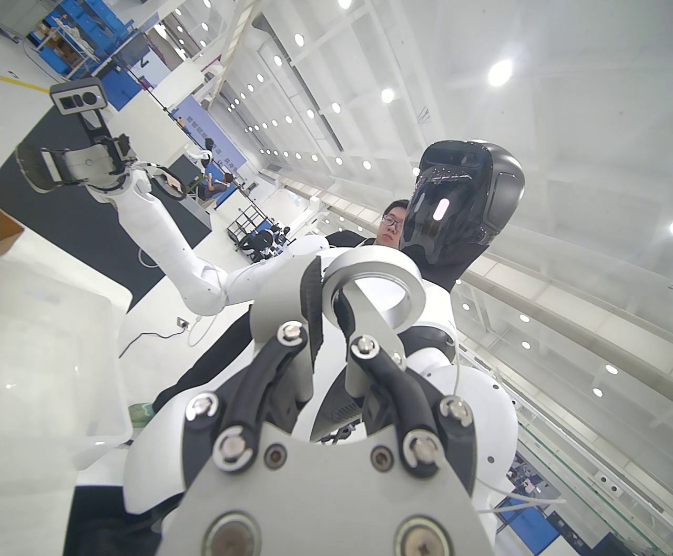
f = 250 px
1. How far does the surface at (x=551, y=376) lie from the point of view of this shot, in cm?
About 521.1 centimeters
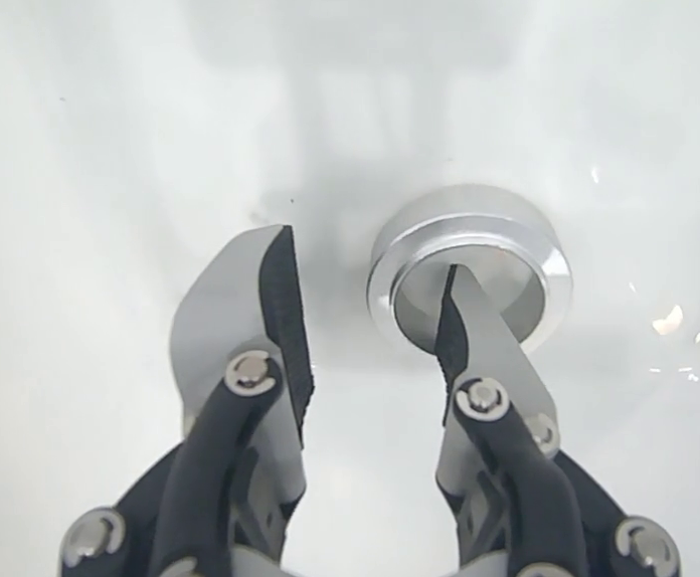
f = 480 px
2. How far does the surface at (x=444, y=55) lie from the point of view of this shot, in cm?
About 9.4 centimeters
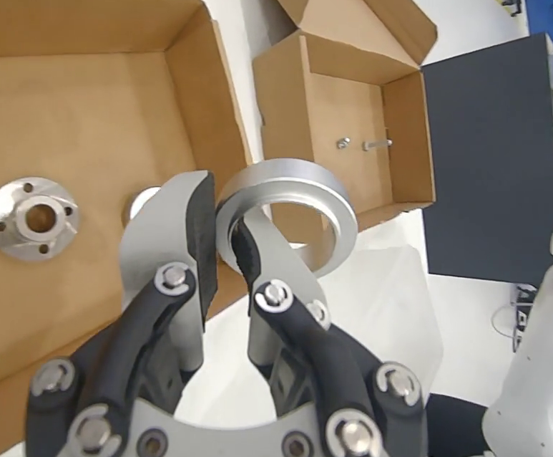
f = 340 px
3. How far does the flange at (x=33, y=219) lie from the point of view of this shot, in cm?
About 19.8 centimeters
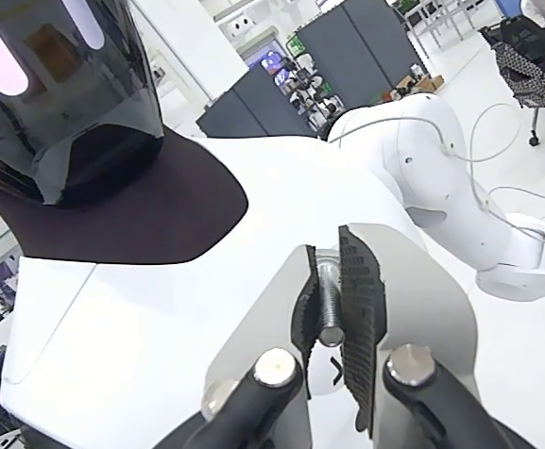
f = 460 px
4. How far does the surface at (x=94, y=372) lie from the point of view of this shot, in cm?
About 27.4 centimeters
